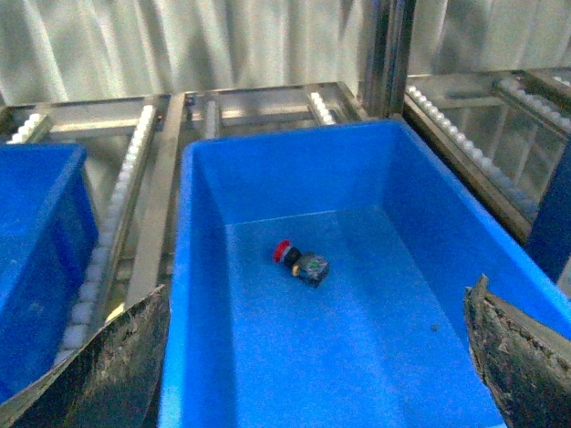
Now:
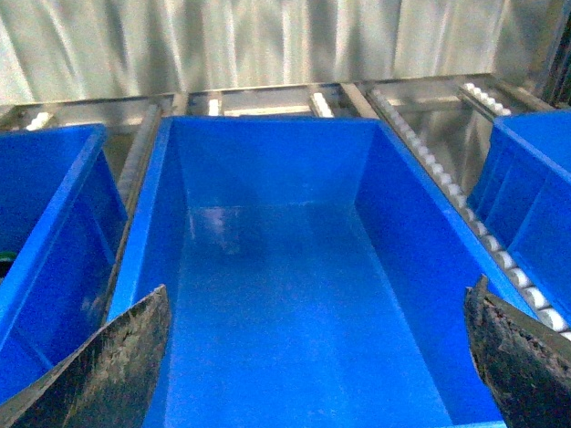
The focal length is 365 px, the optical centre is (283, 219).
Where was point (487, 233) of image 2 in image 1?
hidden
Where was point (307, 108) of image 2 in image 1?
[305, 108]
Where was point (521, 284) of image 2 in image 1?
hidden
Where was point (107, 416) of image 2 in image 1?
on the gripper
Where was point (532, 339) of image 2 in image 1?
on the gripper
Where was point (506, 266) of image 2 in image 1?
hidden
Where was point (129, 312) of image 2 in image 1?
on the gripper
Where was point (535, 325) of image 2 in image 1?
on the gripper
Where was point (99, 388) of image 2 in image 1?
on the gripper
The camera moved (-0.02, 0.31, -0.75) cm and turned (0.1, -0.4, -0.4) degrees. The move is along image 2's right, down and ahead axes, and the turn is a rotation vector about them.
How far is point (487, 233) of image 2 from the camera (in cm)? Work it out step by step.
Same point in image 1: hidden, so can't triangulate
Depth ≈ 60.3 cm
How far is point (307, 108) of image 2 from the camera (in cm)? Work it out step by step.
Same point in image 1: (305, 108)
Lens distortion: small
Without the rotation = (305, 108) rotated by (-0.1, 0.4, 0.4) degrees = (308, 109)
Disparity in x = 308 - 307 = 1 px, too small to triangulate
Depth ≈ 100.9 cm
